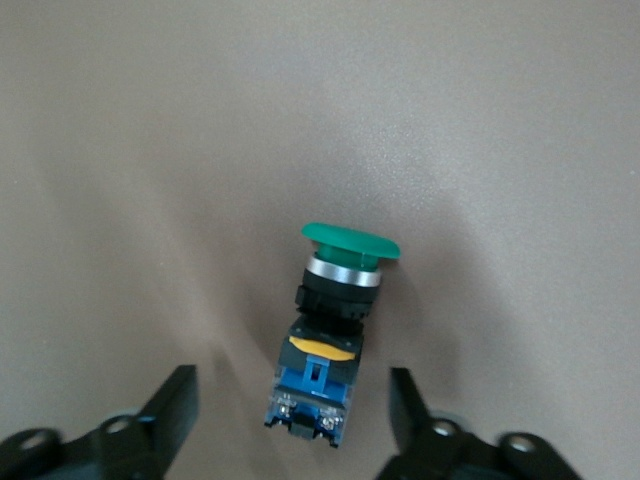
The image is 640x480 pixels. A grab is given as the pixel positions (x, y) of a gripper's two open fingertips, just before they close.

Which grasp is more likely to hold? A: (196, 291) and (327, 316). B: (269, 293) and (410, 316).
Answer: B

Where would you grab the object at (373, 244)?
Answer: [[274, 305], [392, 337]]

